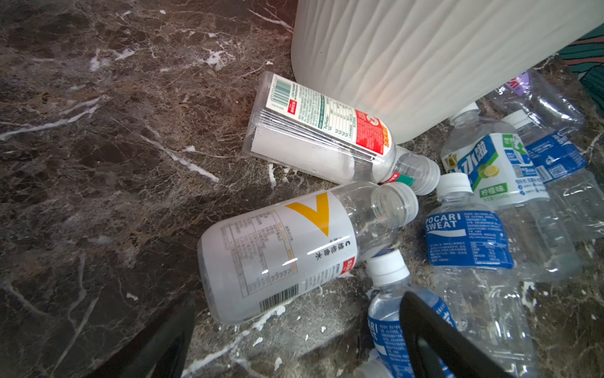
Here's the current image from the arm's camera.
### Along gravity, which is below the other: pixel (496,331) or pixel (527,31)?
Pixel (496,331)

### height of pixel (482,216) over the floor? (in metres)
0.062 m

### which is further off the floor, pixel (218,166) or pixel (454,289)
Pixel (454,289)

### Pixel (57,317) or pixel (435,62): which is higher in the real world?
Pixel (435,62)

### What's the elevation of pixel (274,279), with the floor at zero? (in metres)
0.067 m

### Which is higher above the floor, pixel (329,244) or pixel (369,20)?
Pixel (369,20)

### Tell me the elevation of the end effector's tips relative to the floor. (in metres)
0.106 m

